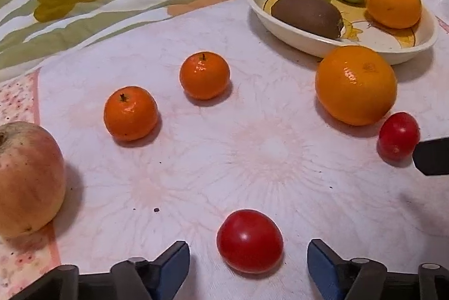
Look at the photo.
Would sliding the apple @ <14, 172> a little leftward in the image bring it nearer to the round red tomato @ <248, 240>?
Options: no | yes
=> no
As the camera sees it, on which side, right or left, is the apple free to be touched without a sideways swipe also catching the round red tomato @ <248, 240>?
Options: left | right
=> left
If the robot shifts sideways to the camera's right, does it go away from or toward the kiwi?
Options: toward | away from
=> toward
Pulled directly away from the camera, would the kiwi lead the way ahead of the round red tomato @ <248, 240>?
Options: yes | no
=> yes
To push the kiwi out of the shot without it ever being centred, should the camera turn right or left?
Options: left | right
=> left
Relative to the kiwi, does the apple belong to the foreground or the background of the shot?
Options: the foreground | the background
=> the foreground
